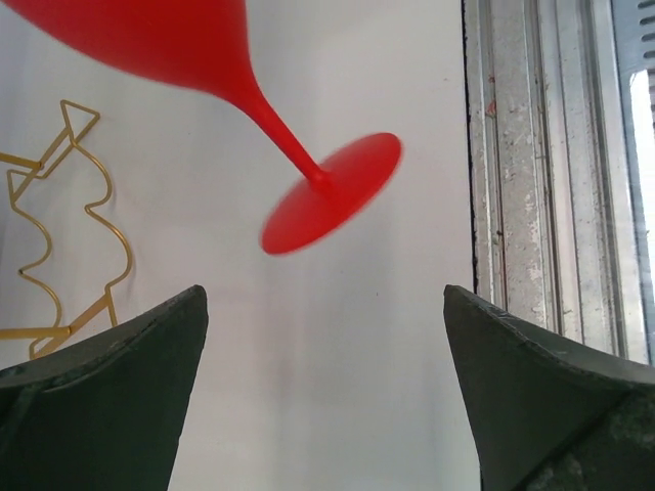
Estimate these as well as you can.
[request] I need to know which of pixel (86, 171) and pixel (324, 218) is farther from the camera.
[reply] pixel (86, 171)
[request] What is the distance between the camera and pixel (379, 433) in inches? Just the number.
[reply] 11.3
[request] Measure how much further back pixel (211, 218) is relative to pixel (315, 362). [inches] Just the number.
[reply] 3.2
